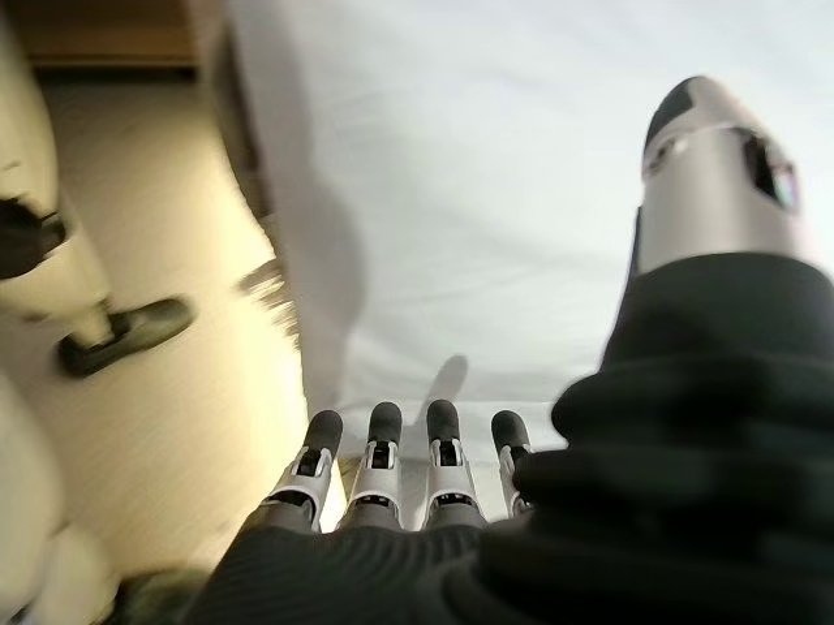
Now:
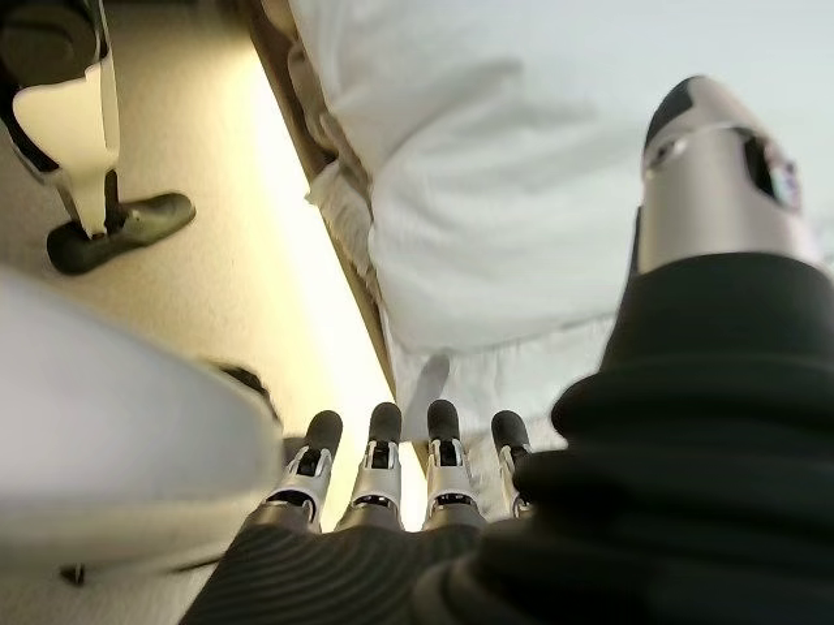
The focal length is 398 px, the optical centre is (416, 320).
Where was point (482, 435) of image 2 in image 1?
hidden
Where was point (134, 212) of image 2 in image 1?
[140, 318]
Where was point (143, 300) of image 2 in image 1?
[146, 395]
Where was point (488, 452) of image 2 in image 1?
hidden
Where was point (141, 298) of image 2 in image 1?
[144, 393]
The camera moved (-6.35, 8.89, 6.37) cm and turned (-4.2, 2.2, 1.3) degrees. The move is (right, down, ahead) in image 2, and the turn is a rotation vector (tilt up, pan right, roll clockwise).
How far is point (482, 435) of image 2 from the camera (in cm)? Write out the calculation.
In image 1: hidden, so can't triangulate
Depth ≈ 25.0 cm
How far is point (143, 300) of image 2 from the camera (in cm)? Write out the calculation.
In image 1: (146, 395)
Lens distortion: small
Without the rotation = (146, 395) rotated by (4.2, -2.2, -1.3) degrees = (128, 373)
Parallax in y = 373 - 300 = 73 px
Pixels from centre = 373 - 320 = 53 px
Depth = (focal length × move down - pixels from centre × move ahead) / parallax = (398 × 8.89 - 53 × 6.37) / 73 = (3538.22 - 337.61) / 73 = 3200.61 / 73 = 43.8 cm
